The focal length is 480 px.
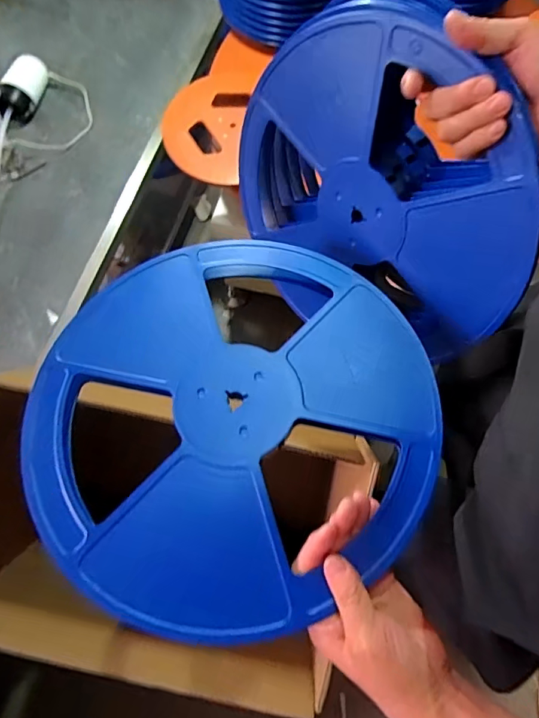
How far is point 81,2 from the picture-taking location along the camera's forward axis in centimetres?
109.8

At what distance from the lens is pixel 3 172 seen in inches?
38.06

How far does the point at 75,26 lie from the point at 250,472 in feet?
3.922

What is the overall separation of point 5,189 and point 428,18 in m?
0.905

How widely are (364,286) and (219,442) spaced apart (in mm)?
190

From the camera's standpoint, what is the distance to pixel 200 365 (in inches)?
15.87

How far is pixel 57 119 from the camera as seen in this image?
1.005 m

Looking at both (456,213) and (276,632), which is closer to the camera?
(276,632)

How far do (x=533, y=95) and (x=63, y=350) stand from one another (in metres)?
0.415

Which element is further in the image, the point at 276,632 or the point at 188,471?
the point at 188,471

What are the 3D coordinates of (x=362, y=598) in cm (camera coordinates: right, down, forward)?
(6.3, 15.9, 32.9)

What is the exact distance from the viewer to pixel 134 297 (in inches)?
17.46

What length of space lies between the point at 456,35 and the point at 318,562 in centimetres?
37.6

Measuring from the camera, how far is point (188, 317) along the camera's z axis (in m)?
0.433

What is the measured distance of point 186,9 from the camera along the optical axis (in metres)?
1.083

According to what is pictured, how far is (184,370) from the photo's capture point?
40.3 centimetres

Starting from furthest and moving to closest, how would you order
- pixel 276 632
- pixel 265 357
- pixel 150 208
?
pixel 150 208, pixel 265 357, pixel 276 632

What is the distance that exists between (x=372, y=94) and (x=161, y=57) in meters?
0.872

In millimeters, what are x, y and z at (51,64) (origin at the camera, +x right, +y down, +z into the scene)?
(-475, -643, 1023)

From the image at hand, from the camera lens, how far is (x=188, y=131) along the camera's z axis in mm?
902

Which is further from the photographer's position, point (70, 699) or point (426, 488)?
point (70, 699)

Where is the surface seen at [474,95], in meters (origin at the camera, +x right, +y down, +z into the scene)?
(0.145, -0.187, 0.325)

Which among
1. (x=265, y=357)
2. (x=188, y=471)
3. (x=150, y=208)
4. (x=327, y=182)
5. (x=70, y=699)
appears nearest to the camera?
(x=188, y=471)
